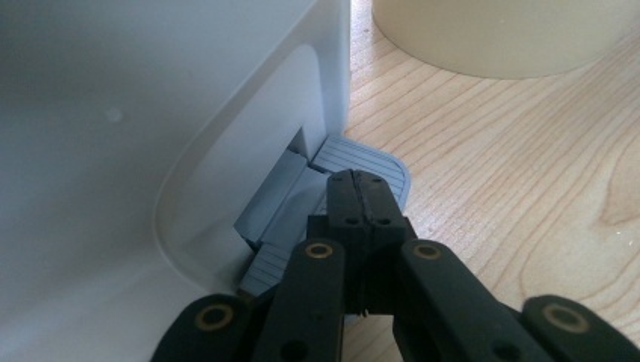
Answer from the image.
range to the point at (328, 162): 11.5 cm
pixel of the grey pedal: (360, 154)
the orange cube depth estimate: Not found
